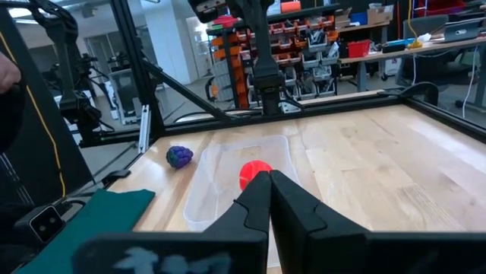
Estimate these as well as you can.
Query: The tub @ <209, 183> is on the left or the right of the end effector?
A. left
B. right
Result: A
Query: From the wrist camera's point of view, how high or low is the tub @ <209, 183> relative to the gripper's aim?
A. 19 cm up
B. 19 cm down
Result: B
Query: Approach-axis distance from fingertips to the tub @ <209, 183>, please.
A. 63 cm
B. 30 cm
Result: B
